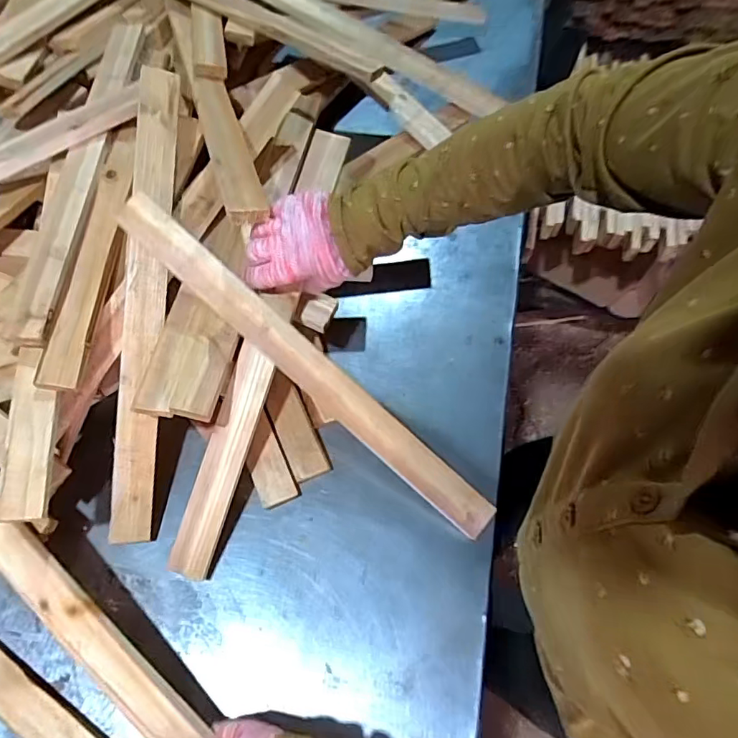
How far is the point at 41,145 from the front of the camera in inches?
22.55

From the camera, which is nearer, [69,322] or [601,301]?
[69,322]

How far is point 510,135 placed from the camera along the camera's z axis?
1.355 ft

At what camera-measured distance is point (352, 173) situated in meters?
0.709

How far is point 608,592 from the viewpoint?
25.4cm

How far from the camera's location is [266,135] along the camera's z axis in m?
0.663

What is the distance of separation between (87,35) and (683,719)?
925 millimetres

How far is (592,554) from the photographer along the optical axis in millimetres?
269

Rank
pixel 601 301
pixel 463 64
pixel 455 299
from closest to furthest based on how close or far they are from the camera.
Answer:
pixel 455 299 → pixel 463 64 → pixel 601 301

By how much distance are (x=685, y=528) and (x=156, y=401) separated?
42.8cm

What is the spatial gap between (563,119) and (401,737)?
0.526 meters

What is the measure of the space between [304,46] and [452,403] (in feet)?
1.632

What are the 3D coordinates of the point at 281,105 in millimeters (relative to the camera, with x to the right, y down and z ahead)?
(-115, -337, 671)

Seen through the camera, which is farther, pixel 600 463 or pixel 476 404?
pixel 476 404

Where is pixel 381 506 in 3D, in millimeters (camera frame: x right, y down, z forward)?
(10, 152, 597)

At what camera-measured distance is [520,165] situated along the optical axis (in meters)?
0.418

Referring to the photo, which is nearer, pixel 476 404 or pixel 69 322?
pixel 69 322

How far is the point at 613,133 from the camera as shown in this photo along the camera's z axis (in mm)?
353

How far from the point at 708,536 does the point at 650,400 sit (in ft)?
0.211

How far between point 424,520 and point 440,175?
35.6 centimetres

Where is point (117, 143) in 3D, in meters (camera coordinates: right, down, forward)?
(-0.299, -0.267, 0.598)

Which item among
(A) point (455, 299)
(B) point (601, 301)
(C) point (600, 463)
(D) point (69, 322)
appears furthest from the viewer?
(B) point (601, 301)

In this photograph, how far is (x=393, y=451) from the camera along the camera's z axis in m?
0.550
